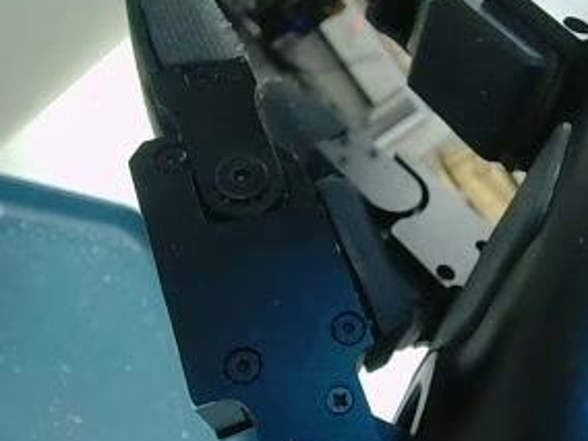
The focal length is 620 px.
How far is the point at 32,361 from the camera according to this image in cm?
23.6

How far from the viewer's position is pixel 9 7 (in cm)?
22.1

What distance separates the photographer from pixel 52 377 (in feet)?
0.773

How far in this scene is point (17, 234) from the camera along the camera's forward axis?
0.265m

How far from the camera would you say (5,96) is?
0.788 feet

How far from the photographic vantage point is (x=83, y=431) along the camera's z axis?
232 mm

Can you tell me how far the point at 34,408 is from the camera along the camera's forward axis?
22.2cm
